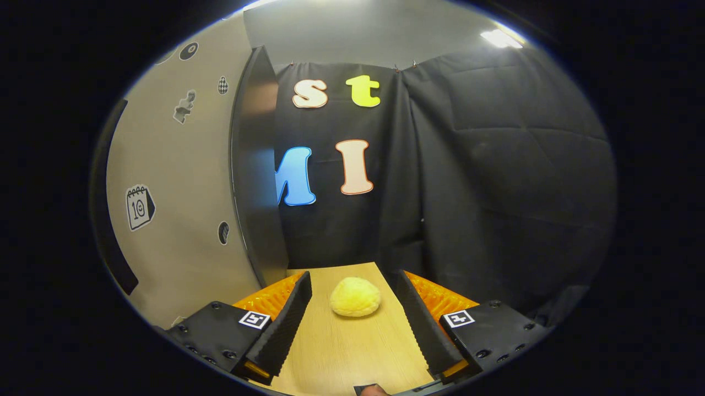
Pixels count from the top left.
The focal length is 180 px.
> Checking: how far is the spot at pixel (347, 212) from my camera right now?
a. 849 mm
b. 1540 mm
a
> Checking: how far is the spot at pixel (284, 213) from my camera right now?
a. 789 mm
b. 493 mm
a
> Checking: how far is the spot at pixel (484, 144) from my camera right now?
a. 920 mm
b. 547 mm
b
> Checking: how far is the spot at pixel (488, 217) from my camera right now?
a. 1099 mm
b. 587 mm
b
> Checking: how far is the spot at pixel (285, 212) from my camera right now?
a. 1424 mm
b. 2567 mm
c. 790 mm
c
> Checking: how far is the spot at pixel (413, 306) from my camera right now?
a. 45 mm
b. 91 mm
b
